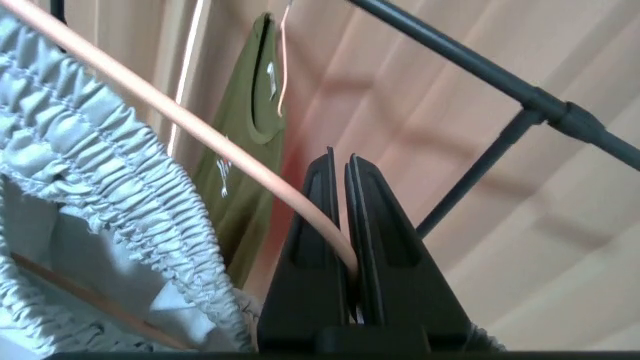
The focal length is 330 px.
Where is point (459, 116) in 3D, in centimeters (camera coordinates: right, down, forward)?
(26.7, -11.6, 59.9)

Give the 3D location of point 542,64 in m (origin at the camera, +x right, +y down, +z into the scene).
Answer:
(0.366, -0.184, 0.516)

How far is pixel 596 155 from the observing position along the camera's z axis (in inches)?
23.32

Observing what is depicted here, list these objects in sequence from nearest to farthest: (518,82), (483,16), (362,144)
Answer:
(518,82)
(483,16)
(362,144)

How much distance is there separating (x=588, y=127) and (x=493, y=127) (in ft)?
0.880

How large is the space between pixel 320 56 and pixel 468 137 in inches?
12.59

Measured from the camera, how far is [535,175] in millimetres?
645

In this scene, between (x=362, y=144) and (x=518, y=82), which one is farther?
(x=362, y=144)

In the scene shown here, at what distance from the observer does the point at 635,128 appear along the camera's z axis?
55.3 cm

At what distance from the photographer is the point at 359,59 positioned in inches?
22.35

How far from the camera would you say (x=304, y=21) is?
0.548m

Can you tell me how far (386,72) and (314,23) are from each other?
149 millimetres

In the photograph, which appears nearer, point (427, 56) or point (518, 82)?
point (518, 82)

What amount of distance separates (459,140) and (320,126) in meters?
0.275

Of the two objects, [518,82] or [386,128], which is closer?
[518,82]

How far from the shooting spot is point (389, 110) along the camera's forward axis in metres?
0.615

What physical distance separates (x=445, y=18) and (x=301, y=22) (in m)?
0.232

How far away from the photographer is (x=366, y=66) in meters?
0.573

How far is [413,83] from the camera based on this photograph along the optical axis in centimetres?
57.4

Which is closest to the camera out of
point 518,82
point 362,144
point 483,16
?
point 518,82

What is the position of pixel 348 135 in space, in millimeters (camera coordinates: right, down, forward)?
(68, -89, 668)

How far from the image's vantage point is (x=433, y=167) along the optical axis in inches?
26.74

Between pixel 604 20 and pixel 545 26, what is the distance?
0.075m
